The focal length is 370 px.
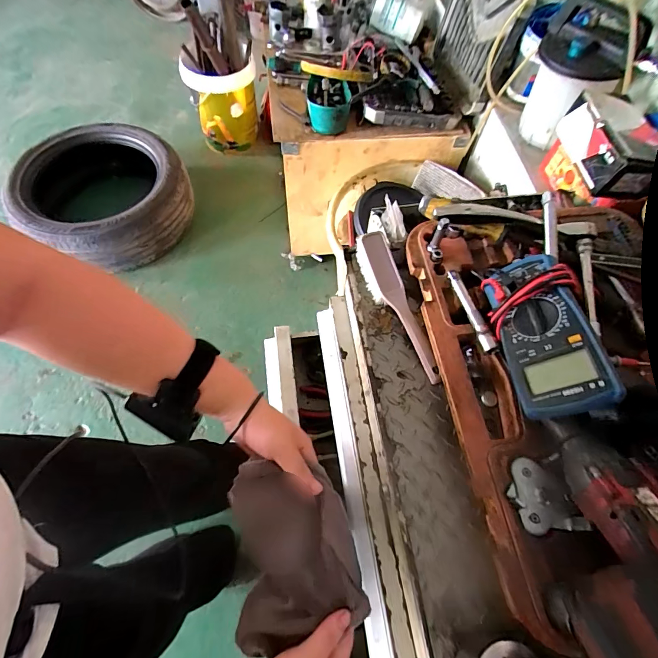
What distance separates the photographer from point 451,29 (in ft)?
3.74

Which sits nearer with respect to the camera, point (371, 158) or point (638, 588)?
point (638, 588)

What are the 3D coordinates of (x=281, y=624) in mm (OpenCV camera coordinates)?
(-41, 253, 317)

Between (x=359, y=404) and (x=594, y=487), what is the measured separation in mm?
271

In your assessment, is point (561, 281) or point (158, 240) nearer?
point (561, 281)

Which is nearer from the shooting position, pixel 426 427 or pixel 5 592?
pixel 5 592

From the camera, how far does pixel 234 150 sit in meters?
1.93

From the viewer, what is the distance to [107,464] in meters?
0.54

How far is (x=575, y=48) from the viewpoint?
29.94 inches

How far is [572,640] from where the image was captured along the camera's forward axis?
33.0cm

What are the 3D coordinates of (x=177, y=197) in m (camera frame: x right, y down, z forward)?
(-0.628, -0.545, 1.532)

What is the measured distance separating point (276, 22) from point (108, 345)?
1422 millimetres

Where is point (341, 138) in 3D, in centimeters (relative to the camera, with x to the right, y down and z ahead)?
(3.6, -54.1, 105.3)

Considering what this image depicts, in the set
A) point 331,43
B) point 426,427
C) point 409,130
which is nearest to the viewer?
point 426,427

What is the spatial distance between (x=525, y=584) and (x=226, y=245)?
1.56 m

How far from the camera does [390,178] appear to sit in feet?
3.76

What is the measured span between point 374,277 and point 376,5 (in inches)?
45.98

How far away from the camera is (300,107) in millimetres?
1121

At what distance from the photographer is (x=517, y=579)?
1.172 feet

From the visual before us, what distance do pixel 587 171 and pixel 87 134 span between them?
6.548 feet

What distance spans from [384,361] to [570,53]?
2.612 ft

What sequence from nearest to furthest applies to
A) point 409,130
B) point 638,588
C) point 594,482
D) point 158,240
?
point 638,588 < point 594,482 < point 409,130 < point 158,240

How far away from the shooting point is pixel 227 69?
5.284 ft
